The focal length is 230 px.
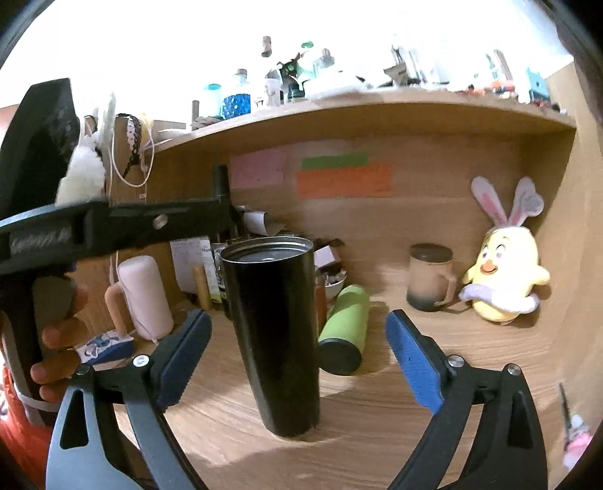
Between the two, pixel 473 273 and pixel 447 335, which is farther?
pixel 473 273

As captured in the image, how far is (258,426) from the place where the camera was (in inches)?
8.21

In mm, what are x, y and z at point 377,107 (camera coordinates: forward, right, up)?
(235, 99, 176)

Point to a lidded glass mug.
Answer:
[430, 277]

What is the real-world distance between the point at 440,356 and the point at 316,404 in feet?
0.498

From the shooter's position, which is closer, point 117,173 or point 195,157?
point 117,173

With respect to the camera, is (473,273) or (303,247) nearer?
(303,247)

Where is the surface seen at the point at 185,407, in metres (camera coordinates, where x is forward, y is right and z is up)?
(0.226, -0.145, -0.205)

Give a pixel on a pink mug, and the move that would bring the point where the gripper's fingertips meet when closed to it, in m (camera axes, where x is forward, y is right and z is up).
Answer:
(145,297), offset (0.209, -0.265, -0.047)

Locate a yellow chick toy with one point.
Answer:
(503, 279)

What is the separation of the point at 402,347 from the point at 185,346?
3.83 inches

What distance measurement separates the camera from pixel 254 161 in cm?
53.7

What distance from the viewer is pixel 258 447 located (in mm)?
179

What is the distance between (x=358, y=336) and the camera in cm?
28.3

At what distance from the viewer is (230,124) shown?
295 millimetres

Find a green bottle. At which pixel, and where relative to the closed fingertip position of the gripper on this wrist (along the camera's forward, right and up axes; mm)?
(345, 328), offset (165, 63, -67)

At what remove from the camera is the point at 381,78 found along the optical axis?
34.5cm

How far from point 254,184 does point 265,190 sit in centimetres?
3.4

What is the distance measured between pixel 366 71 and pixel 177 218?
19.40 inches

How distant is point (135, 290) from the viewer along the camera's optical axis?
0.325 m

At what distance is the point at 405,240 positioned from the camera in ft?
1.512
